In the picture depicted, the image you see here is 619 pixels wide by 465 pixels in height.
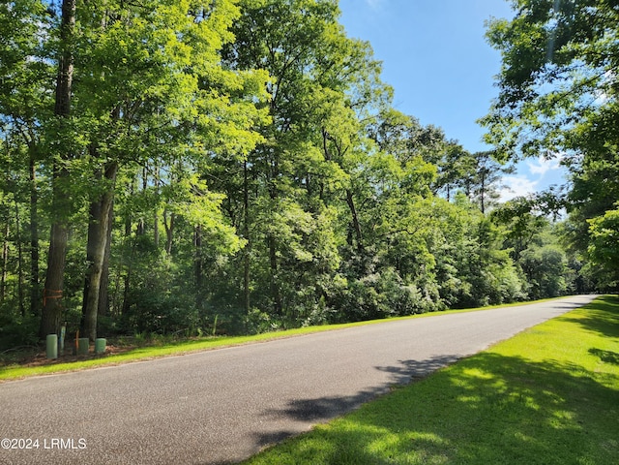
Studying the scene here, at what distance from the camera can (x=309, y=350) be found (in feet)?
31.4

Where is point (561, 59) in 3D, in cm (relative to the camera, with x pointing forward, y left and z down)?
(740, -536, -367)

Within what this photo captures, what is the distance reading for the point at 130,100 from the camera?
1104 cm

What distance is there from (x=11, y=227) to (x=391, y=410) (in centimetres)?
2365

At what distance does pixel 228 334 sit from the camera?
16.0 metres

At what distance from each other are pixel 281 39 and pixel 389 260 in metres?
15.8

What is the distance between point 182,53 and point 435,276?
26.6 meters

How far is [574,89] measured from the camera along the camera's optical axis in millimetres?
7922

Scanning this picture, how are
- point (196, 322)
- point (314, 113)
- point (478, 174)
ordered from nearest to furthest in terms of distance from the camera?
point (196, 322) → point (314, 113) → point (478, 174)

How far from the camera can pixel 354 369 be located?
291 inches

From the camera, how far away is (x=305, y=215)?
18.4 m

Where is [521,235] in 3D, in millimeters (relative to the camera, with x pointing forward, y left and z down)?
(9375, -5716, 91)

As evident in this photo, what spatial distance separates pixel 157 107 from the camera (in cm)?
1133

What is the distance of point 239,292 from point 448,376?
13.3 meters

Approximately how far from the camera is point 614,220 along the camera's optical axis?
9289 mm

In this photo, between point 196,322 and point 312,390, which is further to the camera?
point 196,322

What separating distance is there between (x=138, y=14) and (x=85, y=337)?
10.5m

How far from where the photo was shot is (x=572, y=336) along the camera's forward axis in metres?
12.6

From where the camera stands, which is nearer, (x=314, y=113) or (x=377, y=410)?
(x=377, y=410)

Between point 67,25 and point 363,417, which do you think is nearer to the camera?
point 363,417

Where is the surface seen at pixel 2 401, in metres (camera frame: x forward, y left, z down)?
(5.43, 4.79, 2.63)

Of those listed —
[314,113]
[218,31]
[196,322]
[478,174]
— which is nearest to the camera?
[218,31]

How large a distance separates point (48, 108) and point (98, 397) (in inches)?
386
